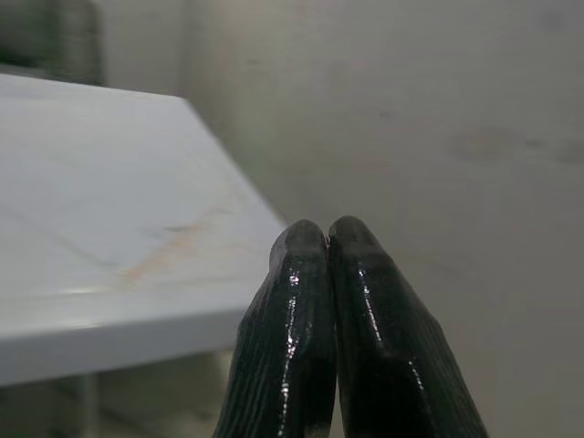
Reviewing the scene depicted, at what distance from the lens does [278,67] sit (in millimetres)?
926

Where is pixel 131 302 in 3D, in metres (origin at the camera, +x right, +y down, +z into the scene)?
(-0.110, 0.062, 0.258)

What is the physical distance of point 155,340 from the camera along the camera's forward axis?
0.257 meters

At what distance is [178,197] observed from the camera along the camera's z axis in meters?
0.421

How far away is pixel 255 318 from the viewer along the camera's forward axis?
65 mm

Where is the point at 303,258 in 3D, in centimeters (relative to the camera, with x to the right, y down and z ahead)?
(0.3, 0.9, 7.3)

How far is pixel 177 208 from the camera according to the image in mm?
395

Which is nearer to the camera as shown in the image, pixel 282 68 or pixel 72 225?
pixel 72 225

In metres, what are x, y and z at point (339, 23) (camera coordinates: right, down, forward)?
(0.106, -0.403, 0.777)

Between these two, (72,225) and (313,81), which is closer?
(72,225)

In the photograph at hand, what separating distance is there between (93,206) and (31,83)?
749 millimetres

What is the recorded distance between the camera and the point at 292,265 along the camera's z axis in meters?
0.071

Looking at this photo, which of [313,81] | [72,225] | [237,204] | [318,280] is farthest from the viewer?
[313,81]

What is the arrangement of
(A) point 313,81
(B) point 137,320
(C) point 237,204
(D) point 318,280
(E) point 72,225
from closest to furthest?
(D) point 318,280
(B) point 137,320
(E) point 72,225
(C) point 237,204
(A) point 313,81

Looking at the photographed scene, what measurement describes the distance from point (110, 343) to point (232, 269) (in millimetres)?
106

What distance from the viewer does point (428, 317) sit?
0.066 meters

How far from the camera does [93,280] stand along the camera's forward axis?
10.68 inches

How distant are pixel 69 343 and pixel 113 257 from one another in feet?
0.266

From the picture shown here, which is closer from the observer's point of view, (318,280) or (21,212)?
(318,280)

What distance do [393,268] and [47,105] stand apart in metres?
0.967

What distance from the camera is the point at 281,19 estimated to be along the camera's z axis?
0.911 metres

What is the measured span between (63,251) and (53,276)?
33 mm

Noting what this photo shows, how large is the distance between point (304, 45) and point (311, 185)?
32.3cm
